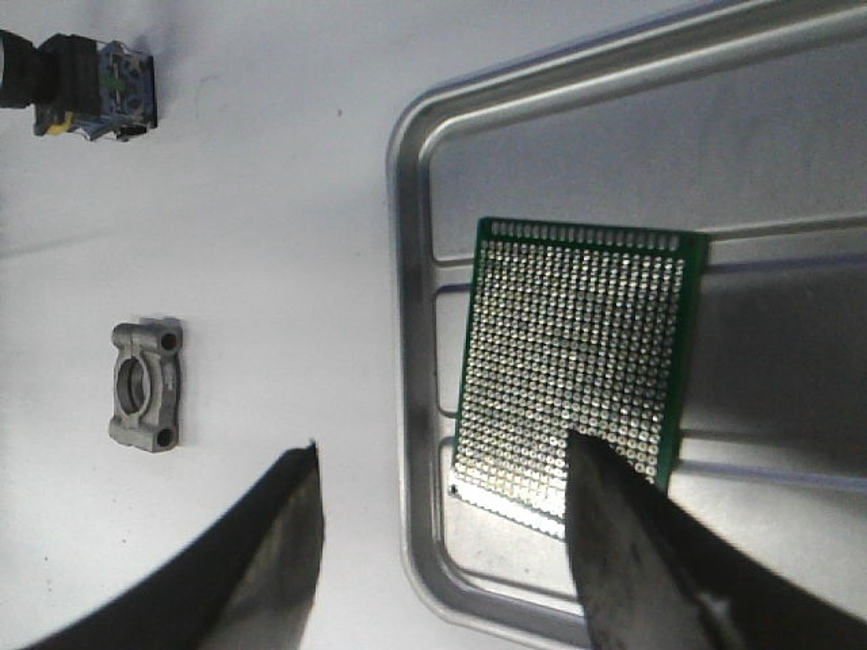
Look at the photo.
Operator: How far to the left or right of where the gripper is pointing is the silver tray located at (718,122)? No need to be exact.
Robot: Right by 0.06 metres
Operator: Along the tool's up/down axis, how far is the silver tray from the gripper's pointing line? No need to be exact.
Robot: Up by 0.06 metres
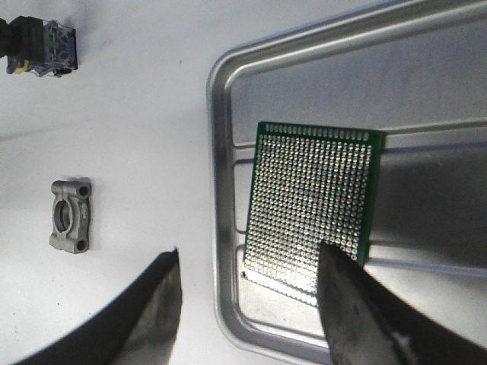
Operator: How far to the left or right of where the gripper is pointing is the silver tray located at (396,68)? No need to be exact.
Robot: Right by 0.06 metres
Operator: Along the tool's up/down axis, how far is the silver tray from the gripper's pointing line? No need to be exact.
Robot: Up by 0.06 metres
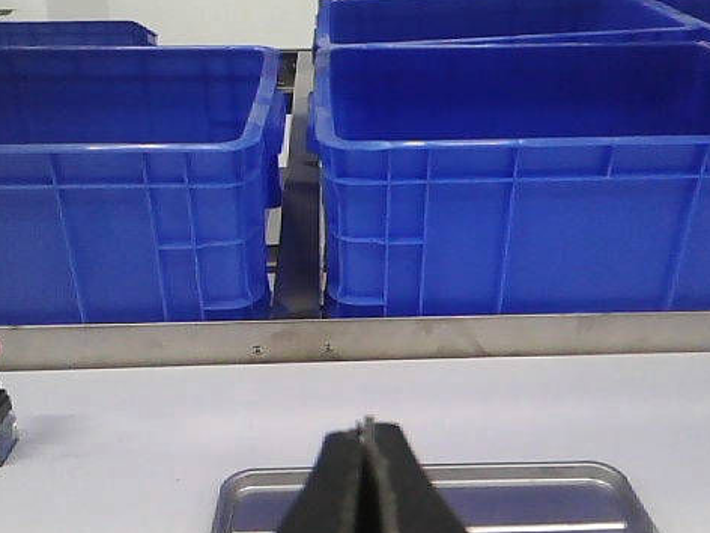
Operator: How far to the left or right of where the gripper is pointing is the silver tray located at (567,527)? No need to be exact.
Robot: Right by 0.12 metres
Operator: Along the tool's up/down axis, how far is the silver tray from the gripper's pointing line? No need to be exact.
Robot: Down by 0.20 metres
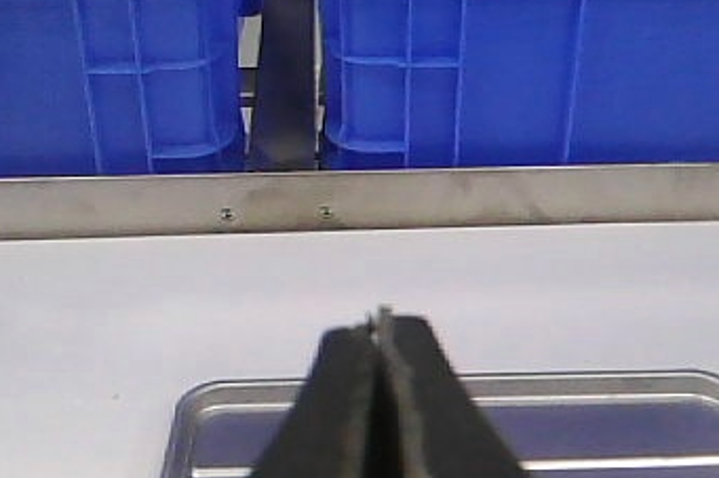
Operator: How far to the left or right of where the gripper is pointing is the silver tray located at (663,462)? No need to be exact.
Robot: Right by 0.12 metres
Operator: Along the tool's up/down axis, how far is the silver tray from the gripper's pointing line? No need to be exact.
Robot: Down by 0.20 metres
